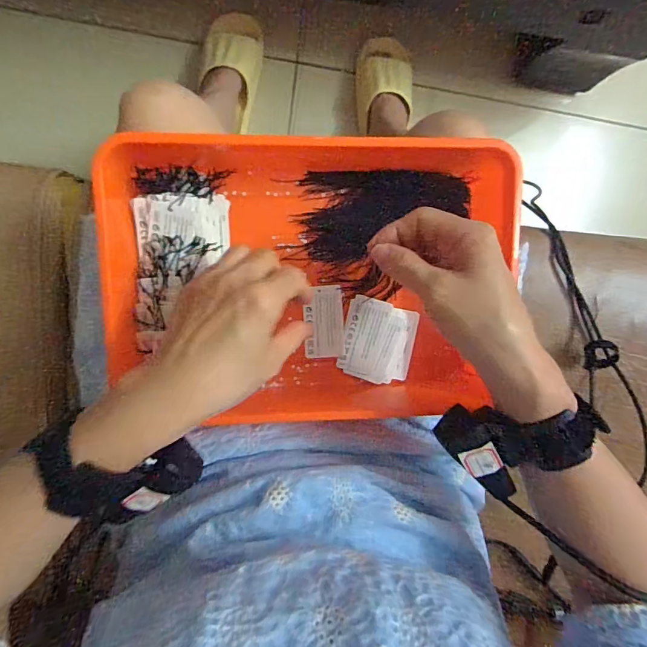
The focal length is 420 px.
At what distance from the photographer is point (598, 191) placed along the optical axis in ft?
3.554

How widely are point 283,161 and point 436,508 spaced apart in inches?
13.45

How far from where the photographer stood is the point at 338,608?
0.799 feet

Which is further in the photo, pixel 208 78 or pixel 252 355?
pixel 208 78

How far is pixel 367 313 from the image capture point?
0.383 metres

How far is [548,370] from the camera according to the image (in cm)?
25.7

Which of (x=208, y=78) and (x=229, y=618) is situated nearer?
(x=229, y=618)

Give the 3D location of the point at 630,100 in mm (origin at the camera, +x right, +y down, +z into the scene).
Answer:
(716, -520, 991)

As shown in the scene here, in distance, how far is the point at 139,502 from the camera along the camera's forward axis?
0.283 meters

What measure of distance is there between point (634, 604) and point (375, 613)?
0.170m

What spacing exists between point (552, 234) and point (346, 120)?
1.557ft

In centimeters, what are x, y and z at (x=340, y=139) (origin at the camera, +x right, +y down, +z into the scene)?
(1.5, -15.9, 36.6)

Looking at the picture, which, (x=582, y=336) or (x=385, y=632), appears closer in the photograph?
(x=385, y=632)

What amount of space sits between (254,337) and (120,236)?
148 millimetres

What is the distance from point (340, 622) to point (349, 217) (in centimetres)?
29.6

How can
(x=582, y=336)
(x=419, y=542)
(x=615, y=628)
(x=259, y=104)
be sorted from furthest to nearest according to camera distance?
(x=259, y=104)
(x=582, y=336)
(x=419, y=542)
(x=615, y=628)

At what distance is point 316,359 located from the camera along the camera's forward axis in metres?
0.390

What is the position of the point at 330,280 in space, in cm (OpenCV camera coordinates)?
(0.6, -3.9, 38.5)

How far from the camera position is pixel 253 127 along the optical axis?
0.816m

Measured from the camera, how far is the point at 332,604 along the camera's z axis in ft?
0.808

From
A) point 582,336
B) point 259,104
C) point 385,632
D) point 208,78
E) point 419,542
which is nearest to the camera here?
point 385,632

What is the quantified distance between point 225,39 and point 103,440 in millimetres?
732

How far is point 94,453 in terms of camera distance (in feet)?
0.783
